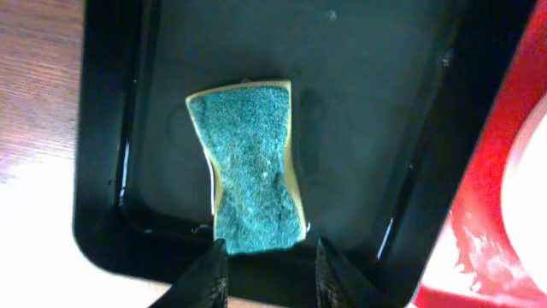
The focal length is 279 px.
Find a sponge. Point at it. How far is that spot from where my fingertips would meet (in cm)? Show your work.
Where the fingertips would meet: pixel (272, 252), depth ≈ 9.5 cm
Sponge: pixel (252, 167), depth ≈ 14.6 cm
Ahead = object depth − fingertip depth = 14.6 − 9.5 = 5.1 cm
Right of the fingertips ≈ -1.1 cm
Down from the fingertips ≈ -2.7 cm
Total distance = √(ahead² + right² + down²) = √(5.1² + (-1.1)² + (-2.7)²) = 5.9 cm
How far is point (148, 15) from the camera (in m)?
0.153
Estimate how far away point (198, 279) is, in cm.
6.6
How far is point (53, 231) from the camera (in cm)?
19.1
